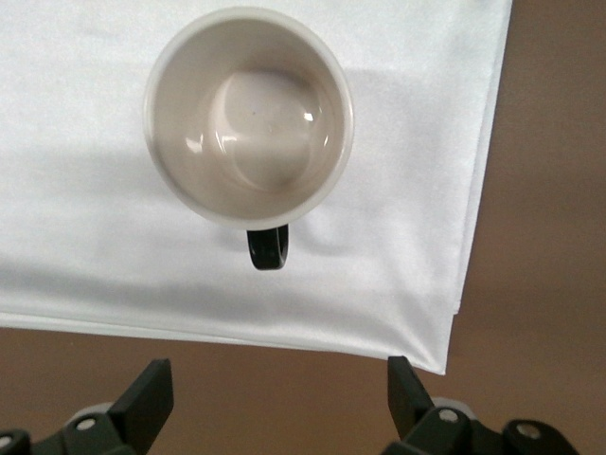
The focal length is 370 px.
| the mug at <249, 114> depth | 23.6 cm |
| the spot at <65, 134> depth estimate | 24.6 cm |
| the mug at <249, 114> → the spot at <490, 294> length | 20.8 cm |
